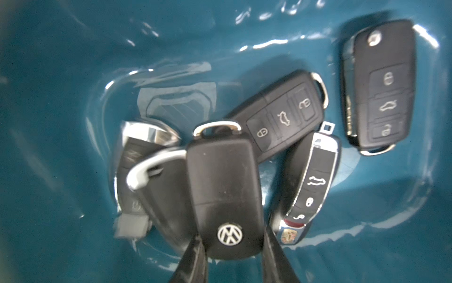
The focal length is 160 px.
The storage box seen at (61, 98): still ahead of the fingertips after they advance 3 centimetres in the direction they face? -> no
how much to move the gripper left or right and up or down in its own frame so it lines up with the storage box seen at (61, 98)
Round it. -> Go 8 centimetres left and 7 centimetres up.
